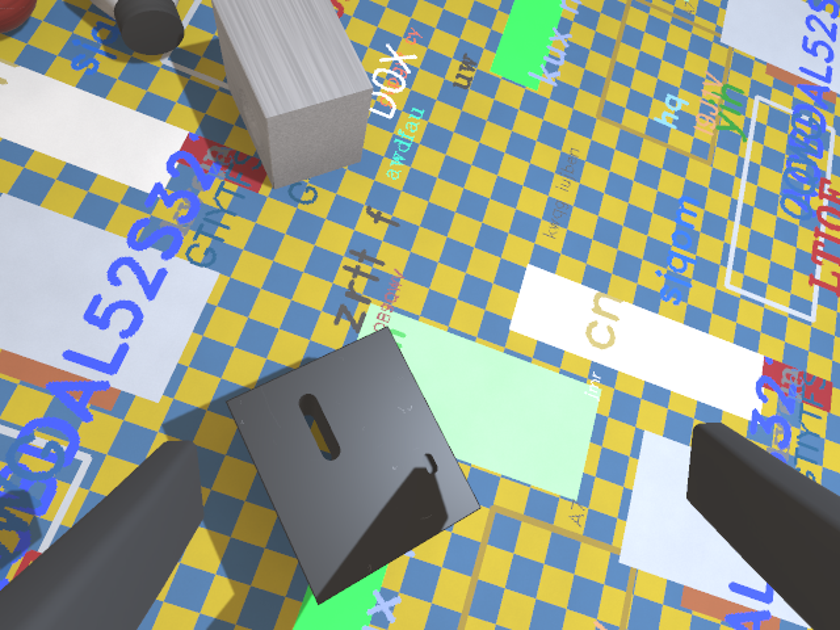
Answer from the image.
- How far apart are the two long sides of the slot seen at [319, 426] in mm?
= 7
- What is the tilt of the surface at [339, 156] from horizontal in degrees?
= 90
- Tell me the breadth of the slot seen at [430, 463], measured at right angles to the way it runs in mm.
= 4
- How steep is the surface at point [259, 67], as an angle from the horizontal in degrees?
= 0
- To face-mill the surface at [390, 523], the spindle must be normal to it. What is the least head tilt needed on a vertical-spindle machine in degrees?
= 0
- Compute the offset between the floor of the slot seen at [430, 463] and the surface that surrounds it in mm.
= 4
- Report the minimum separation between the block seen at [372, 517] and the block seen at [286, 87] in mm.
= 105
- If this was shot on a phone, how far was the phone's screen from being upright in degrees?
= 71
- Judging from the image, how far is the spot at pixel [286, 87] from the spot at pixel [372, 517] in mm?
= 182
